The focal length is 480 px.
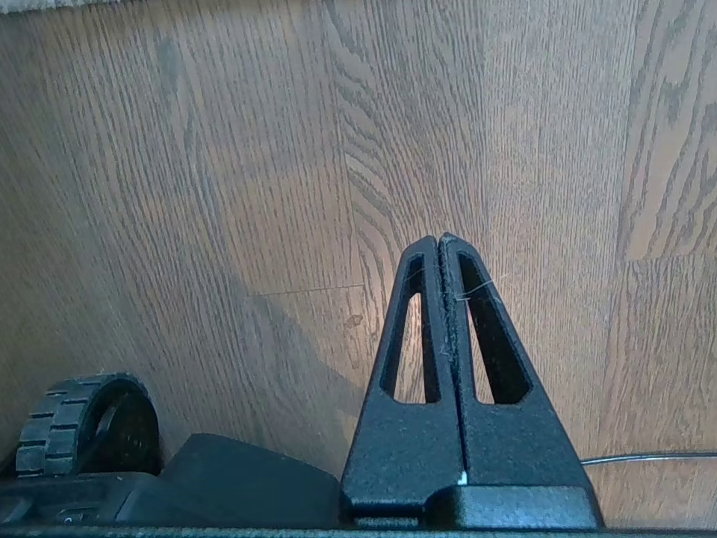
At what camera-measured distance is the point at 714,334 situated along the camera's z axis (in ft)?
1.55

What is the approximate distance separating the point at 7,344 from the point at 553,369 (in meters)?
0.59

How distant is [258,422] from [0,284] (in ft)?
0.98

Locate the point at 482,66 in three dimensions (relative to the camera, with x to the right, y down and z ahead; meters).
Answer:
(0.103, -0.169, 0.393)

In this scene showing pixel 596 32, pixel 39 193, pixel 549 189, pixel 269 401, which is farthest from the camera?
pixel 269 401

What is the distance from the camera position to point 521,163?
420 mm

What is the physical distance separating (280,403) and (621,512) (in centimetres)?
44.8

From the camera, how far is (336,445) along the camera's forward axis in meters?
0.57

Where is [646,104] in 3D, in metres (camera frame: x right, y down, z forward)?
(0.247, -0.141, 0.392)

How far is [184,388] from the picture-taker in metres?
0.55

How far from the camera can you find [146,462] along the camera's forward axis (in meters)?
0.54

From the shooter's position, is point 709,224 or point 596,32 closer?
point 596,32

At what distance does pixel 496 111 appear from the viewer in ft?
1.33

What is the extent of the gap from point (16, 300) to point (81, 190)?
5.97 inches

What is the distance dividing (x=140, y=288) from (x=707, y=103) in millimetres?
558

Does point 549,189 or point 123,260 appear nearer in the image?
point 549,189

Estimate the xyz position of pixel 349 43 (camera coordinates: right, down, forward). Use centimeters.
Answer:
(-0.7, -18.5, 39.7)

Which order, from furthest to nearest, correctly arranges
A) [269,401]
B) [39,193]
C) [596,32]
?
[269,401] → [39,193] → [596,32]

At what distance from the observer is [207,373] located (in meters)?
0.54

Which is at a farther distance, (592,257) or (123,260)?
(123,260)

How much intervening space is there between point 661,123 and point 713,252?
0.473 feet

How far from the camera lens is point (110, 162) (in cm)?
45.5

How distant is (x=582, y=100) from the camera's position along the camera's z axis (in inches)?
15.56
